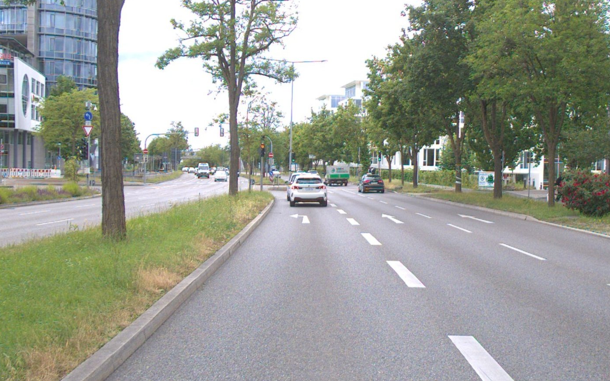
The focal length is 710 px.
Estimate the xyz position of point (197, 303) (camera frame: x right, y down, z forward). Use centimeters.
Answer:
(-127, 127, 844)

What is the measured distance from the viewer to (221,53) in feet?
111

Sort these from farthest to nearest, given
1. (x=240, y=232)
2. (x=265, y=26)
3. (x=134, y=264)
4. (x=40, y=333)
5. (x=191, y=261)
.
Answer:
1. (x=265, y=26)
2. (x=240, y=232)
3. (x=191, y=261)
4. (x=134, y=264)
5. (x=40, y=333)

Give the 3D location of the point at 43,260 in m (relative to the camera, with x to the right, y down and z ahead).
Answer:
(-3.91, 0.99, 10.76)

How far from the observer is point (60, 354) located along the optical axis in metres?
5.42

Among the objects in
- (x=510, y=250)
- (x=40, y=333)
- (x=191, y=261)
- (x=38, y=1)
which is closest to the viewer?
(x=40, y=333)

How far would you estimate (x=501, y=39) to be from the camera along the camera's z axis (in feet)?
84.0

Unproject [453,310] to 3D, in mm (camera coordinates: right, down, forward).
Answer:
(1708, 1318, 8044)

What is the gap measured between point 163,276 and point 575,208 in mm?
18031

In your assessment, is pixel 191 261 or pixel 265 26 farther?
pixel 265 26

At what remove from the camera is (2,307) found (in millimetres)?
7086

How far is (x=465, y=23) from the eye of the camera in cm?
3166

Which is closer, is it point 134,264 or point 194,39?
point 134,264

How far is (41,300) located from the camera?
7429 millimetres

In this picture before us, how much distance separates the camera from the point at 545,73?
87.5 ft

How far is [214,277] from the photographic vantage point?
10.4 m

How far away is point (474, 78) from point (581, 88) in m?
7.25

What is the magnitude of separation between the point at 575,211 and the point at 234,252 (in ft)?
52.2

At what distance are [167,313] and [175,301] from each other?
0.61 m

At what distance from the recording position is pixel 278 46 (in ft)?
108

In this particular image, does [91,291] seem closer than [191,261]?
Yes

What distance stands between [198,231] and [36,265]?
4943mm

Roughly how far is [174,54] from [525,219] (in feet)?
61.6
